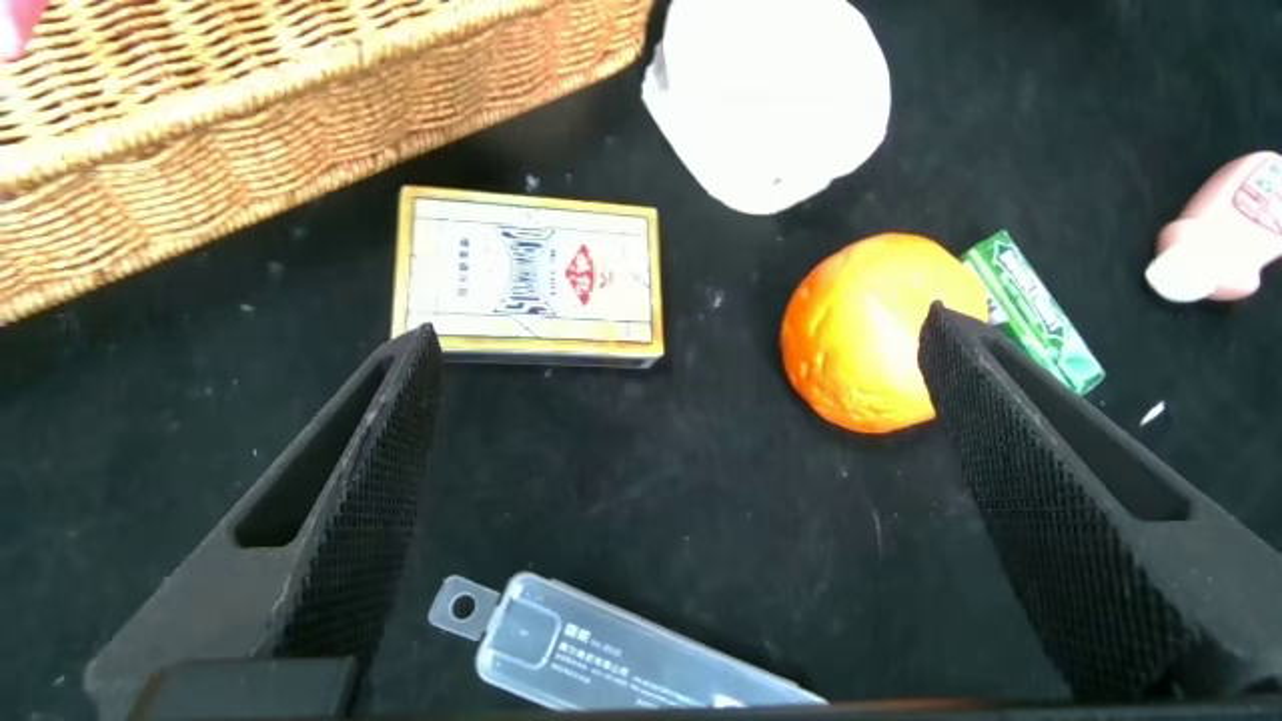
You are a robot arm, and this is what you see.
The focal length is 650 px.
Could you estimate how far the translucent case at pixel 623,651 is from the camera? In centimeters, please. 21.3
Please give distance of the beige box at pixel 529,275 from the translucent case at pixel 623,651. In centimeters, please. 13.4
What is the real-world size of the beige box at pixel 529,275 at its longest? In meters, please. 0.095
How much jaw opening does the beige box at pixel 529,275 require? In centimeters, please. 6.3
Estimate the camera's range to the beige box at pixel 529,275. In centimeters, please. 23.5
